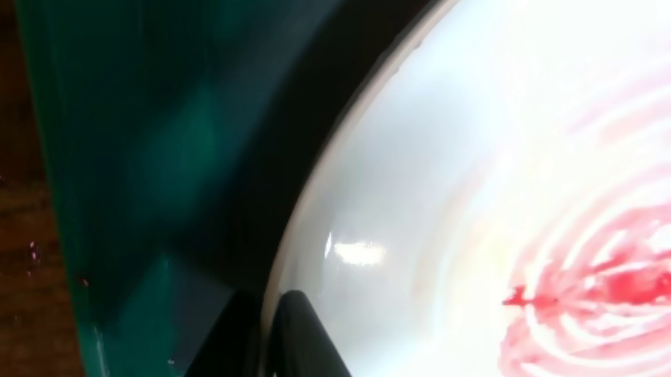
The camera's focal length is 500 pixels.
For this image, determine the depth of the blue-white plate at pixel column 464, row 168.
(1) 152 millimeters
(2) 95 millimeters
(3) 59 millimeters
Answer:
(2) 95 millimeters
Is the blue-white plate at pixel column 464, row 168 positioned to the left or right of the gripper in this frame?
(1) right
(2) left
Answer:
(1) right
The blue-white plate at pixel column 464, row 168 relative to the end effector axis, up/down, as seen from the wrist camera?
(1) down: 26 millimeters
(2) up: 26 millimeters
Answer:
(2) up: 26 millimeters
